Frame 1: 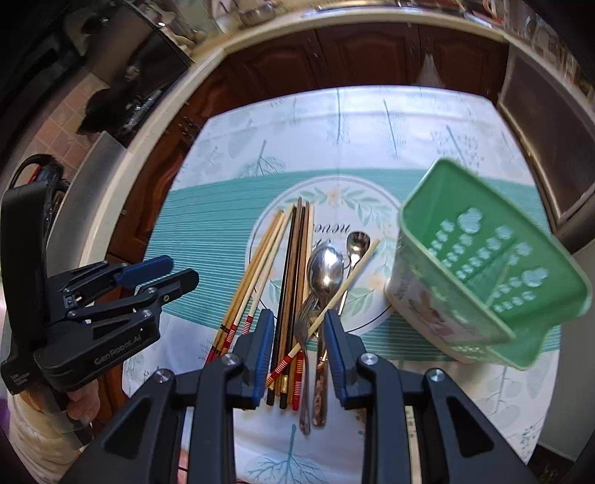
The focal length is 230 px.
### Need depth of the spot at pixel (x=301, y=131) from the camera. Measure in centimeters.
About 33.2 cm

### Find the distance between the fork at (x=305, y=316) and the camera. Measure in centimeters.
About 22.2 cm

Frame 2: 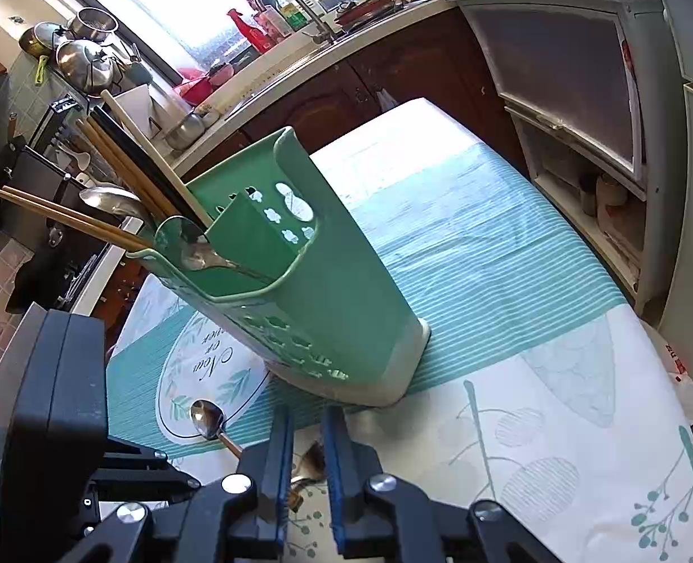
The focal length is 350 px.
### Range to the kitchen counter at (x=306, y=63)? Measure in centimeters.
About 83.4 cm

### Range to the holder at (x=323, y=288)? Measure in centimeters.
About 13.6 cm

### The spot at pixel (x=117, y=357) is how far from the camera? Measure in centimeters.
About 47.2 cm

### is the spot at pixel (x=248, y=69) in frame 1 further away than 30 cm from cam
Yep

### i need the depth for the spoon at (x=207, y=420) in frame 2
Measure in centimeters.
About 23.5 cm

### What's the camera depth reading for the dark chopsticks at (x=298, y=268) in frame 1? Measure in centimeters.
About 24.7 cm

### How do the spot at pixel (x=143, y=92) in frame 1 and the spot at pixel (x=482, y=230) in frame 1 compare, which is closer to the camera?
The spot at pixel (x=482, y=230) in frame 1

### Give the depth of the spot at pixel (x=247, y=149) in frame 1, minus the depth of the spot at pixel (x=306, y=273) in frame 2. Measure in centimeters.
22.9 cm

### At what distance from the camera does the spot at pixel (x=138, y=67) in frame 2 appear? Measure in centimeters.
About 99.8 cm

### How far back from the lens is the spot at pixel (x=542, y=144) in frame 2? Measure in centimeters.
About 83.3 cm

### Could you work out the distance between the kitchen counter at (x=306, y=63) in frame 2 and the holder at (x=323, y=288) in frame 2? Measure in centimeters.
About 94.4 cm

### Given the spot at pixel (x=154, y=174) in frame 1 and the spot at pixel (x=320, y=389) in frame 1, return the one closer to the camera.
The spot at pixel (x=320, y=389) in frame 1

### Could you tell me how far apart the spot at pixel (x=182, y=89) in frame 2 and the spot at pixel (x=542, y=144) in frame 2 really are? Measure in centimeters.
About 136.1 cm

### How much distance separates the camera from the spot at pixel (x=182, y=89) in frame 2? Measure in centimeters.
About 118.7 cm

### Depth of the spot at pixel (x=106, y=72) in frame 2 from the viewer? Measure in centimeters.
About 84.0 cm

